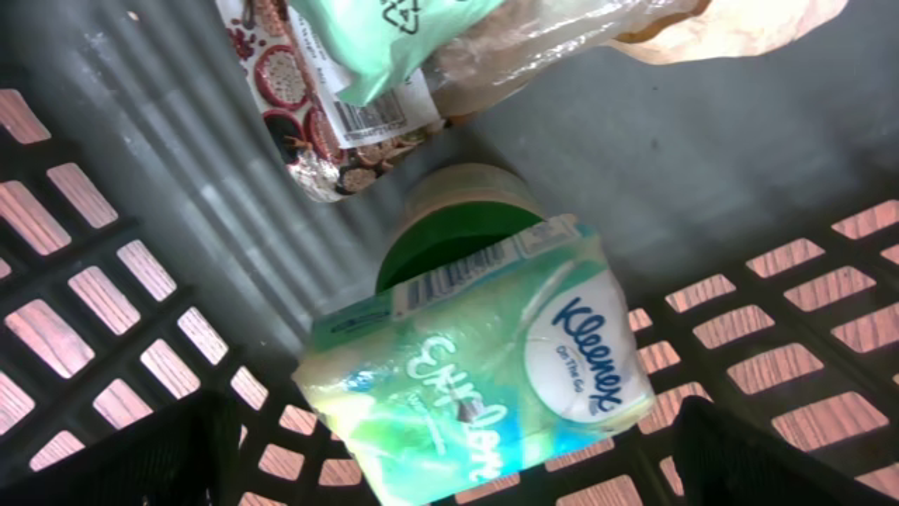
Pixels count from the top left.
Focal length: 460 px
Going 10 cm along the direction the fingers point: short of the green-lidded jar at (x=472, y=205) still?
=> No.
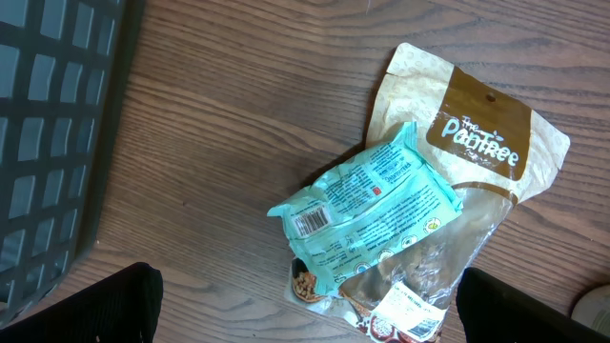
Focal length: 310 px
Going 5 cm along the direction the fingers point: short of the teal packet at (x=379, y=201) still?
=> Yes.
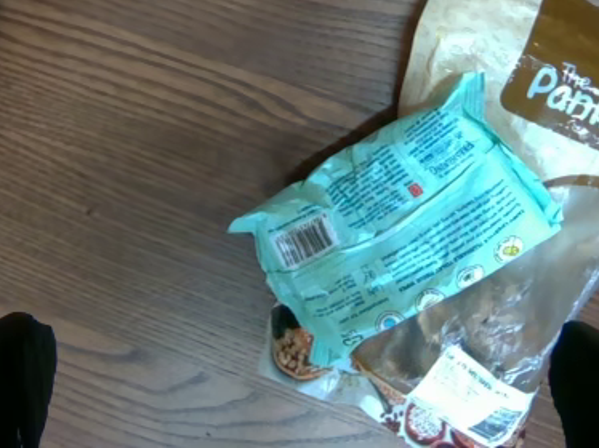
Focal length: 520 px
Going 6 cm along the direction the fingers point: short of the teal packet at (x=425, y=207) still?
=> Yes.
